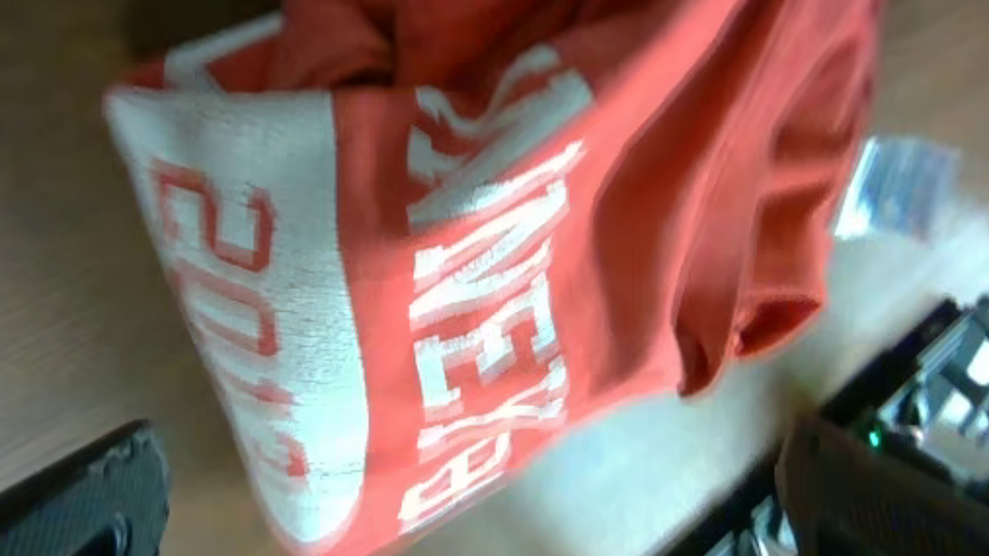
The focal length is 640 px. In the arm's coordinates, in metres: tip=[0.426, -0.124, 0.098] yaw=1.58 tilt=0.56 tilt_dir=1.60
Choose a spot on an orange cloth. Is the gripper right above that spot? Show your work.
Orange cloth: pixel (490, 168)
Where the gripper would land: (362, 322)
Gap right in the picture: about 0.027 m
Gap up in the picture: about 0.029 m
Picture right, in the arm's axes = (cos(yaw), sin(yaw)) = (cos(1.58), sin(1.58)) = (-0.009, 1.000)
Picture up, in the arm's axes = (-sin(yaw), cos(yaw)) = (-1.000, -0.009)
Move = gap right * picture right + gap up * picture up = 0.027 * (-0.009, 1.000) + 0.029 * (-1.000, -0.009) = (-0.029, 0.027) m
Target = tip + move = (0.426, -0.124) + (-0.029, 0.027) = (0.397, -0.097) m
Length of the move = sqrt((-0.029)^2 + 0.027^2) = 0.040 m
Lined up (within 0.02 m)? 0.040 >= 0.02, so no
